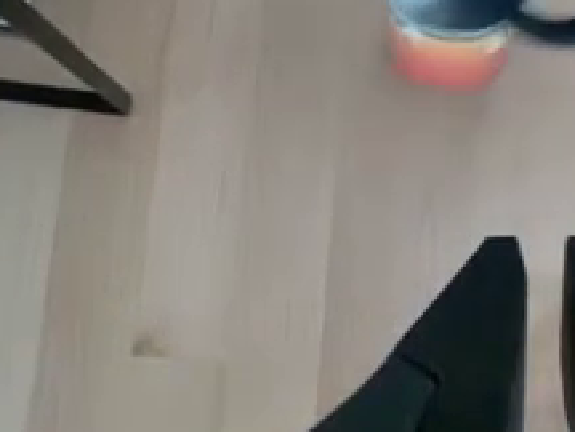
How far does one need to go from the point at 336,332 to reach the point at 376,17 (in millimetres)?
171

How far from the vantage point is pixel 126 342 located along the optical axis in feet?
1.527

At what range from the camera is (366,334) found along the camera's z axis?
45.6 centimetres

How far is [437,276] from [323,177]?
0.080m

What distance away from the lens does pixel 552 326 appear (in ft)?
1.468

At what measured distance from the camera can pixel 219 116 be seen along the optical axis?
47.3 centimetres

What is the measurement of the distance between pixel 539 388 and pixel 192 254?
193 mm

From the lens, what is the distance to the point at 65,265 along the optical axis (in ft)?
1.548

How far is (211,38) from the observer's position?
477 mm

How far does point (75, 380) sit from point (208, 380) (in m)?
0.066

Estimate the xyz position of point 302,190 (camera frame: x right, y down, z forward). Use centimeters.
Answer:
(1.0, -1.4, 46.6)

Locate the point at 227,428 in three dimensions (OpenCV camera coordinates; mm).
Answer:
(-27, 105, 458)

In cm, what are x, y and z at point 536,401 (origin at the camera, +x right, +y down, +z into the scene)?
(13.1, 9.7, 44.5)

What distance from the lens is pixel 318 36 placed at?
0.473 meters

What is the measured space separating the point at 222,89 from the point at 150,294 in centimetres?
11.3

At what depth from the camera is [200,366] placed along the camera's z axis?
1.514ft

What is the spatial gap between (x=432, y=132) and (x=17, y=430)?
0.843ft

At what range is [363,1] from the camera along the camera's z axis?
18.59 inches
